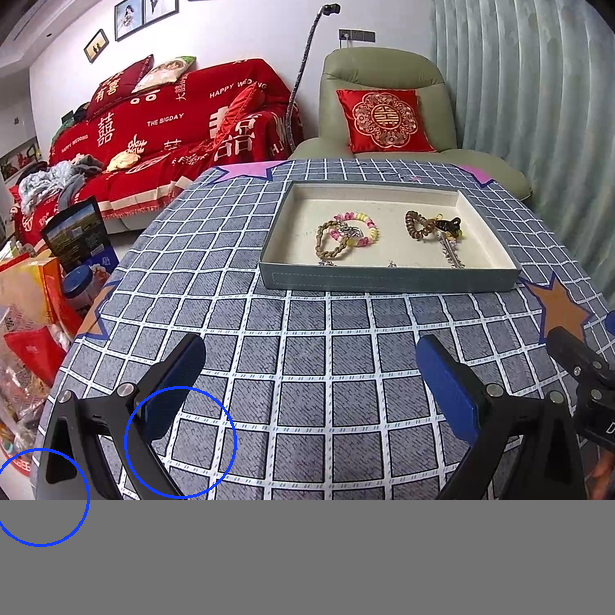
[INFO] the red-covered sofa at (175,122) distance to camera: 1396 mm
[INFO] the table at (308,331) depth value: 214 mm
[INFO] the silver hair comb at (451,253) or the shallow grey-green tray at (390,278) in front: The shallow grey-green tray
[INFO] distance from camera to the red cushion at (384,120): 1028 mm
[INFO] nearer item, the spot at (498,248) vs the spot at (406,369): The spot at (406,369)
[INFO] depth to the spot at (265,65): 1350 mm
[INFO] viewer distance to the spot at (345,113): 1095 mm
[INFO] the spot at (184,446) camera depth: 129 mm
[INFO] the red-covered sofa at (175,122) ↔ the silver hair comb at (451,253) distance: 1779 mm
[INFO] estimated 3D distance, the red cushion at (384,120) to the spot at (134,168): 1349 mm
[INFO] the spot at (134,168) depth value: 1150 mm
